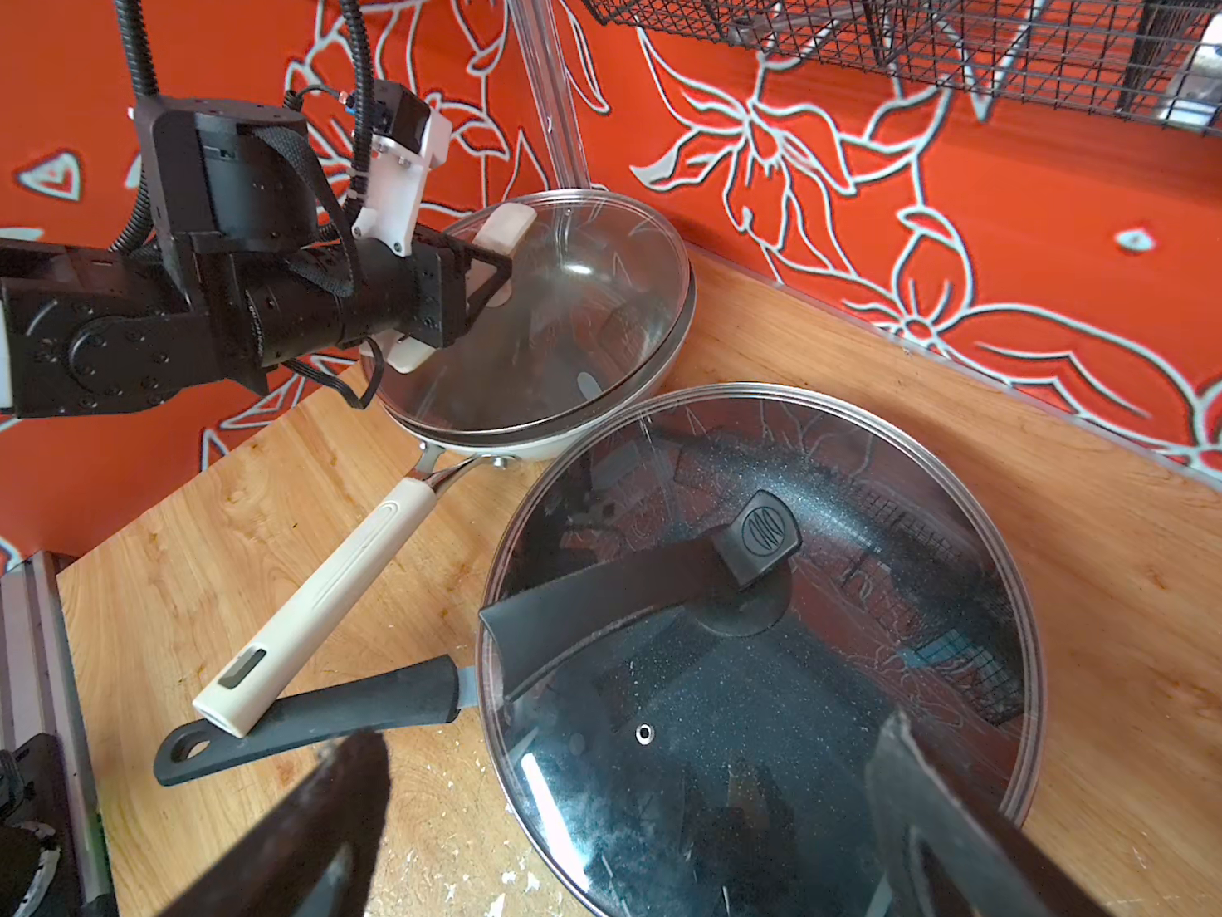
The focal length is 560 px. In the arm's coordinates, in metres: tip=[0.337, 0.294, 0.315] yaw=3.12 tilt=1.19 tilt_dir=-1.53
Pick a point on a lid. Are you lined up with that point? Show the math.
Lid: at (685, 749)
Where the gripper would land if lowered straight down: (706, 882)
Error right in the picture: about -0.006 m
Error up in the picture: about 0.049 m
Picture right, in the arm's axes = (cos(yaw), sin(yaw)) = (cos(3.12), sin(3.12)) = (-1.000, 0.022)
Picture up, in the arm's axes = (-sin(yaw), cos(yaw)) = (-0.022, -1.000)
Move = error right * picture right + error up * picture up = -0.006 * (-1.000, 0.022) + 0.049 * (-0.022, -1.000) = (0.005, -0.049) m
New position = tip + move = (0.337, 0.294) + (0.005, -0.049) = (0.342, 0.245) m
Length of the move = sqrt(0.005^2 + (-0.049)^2) = 0.049 m
Lined up (within 0.02 m)? 0.049 >= 0.02, so no
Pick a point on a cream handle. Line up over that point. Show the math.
Cream handle: at (237, 697)
Where the gripper would land if lowered straight down: (706, 882)
Error right in the picture: about -0.249 m
Error up in the picture: about 0.075 m
Picture right, in the arm's axes = (cos(yaw), sin(yaw)) = (cos(3.12), sin(3.12)) = (-1.000, 0.022)
Picture up, in the arm's axes = (-sin(yaw), cos(yaw)) = (-0.022, -1.000)
Move = error right * picture right + error up * picture up = -0.249 * (-1.000, 0.022) + 0.075 * (-0.022, -1.000) = (0.247, -0.080) m
New position = tip + move = (0.337, 0.294) + (0.247, -0.080) = (0.584, 0.214) m
Length of the move = sqrt(0.247^2 + (-0.080)^2) = 0.260 m
Lined up before the move (within 0.02 m)? 0.260 >= 0.02, so no
